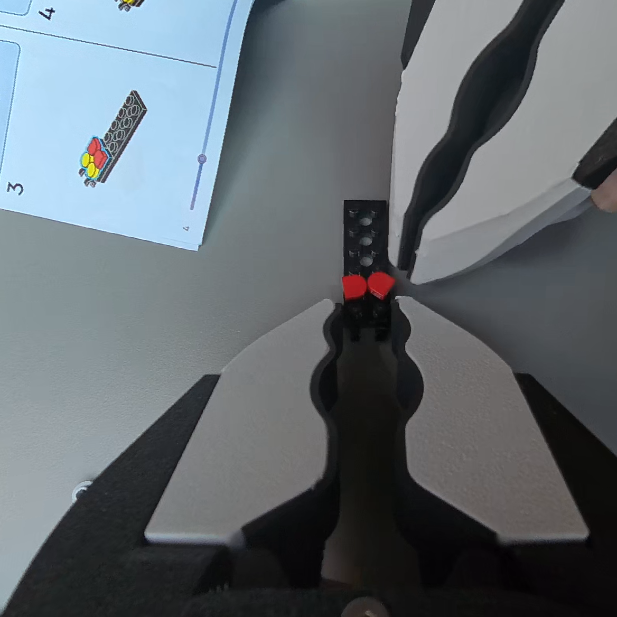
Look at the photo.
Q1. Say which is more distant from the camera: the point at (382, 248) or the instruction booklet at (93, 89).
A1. the instruction booklet at (93, 89)

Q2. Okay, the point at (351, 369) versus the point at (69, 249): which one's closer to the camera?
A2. the point at (351, 369)

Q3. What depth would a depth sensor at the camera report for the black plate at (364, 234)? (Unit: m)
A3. 0.154 m

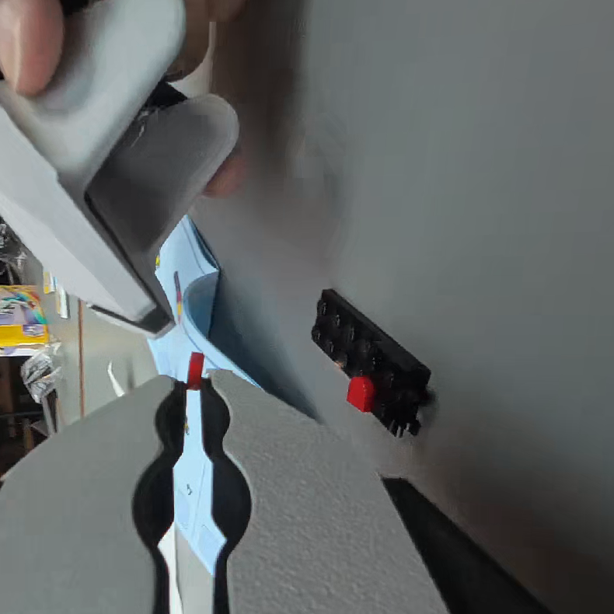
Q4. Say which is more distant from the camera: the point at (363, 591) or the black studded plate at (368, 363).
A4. the black studded plate at (368, 363)

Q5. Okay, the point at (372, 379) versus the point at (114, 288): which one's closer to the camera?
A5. the point at (114, 288)

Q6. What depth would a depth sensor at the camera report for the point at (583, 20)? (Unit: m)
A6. 0.120 m

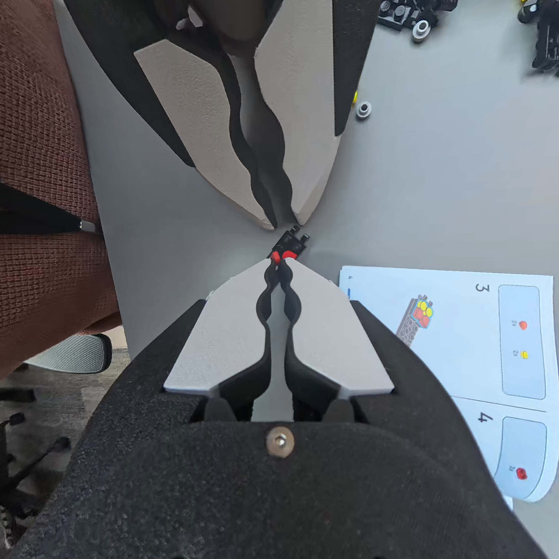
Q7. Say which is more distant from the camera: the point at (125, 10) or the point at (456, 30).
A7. the point at (456, 30)

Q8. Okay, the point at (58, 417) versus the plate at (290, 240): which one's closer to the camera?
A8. the plate at (290, 240)

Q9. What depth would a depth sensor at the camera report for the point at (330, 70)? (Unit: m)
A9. 0.078 m

